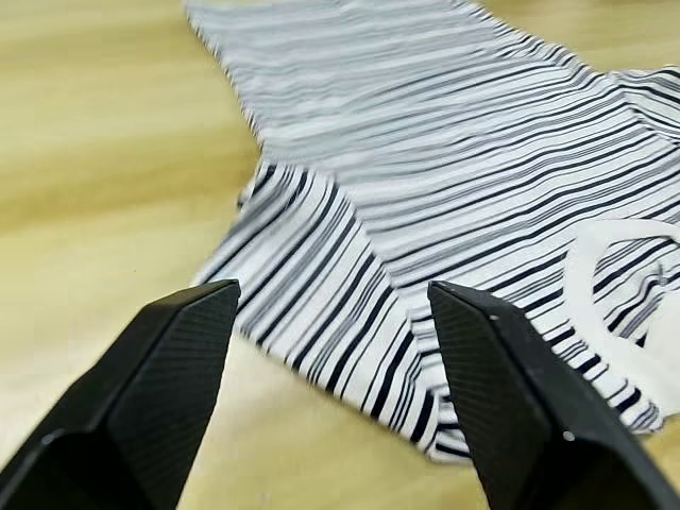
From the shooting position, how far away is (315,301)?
158mm

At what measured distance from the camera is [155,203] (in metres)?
0.179

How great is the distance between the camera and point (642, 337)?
171mm

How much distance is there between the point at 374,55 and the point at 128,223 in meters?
0.244

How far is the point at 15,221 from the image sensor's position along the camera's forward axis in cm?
16.4

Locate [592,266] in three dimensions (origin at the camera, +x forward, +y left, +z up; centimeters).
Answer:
(19.1, -14.8, 0.4)

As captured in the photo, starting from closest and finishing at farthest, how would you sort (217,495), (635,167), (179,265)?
(217,495), (179,265), (635,167)

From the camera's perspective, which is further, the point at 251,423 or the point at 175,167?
the point at 175,167

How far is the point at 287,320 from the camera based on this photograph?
15.2 cm

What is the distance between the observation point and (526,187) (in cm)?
21.7

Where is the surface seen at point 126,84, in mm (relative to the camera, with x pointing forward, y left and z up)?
(227, 152, 133)

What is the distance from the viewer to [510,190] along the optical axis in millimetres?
214

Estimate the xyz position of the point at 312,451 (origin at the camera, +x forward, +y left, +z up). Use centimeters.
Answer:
(12.8, 1.2, -7.1)

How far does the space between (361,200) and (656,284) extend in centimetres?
18.1

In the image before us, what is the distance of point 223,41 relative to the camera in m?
0.265

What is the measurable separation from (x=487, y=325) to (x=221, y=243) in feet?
0.467

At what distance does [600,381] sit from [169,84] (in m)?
0.322

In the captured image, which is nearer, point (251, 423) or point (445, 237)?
point (251, 423)

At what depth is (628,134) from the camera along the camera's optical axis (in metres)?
0.265

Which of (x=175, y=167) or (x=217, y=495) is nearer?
(x=217, y=495)

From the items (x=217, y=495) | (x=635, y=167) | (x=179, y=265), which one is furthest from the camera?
(x=635, y=167)

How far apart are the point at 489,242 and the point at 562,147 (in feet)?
0.408
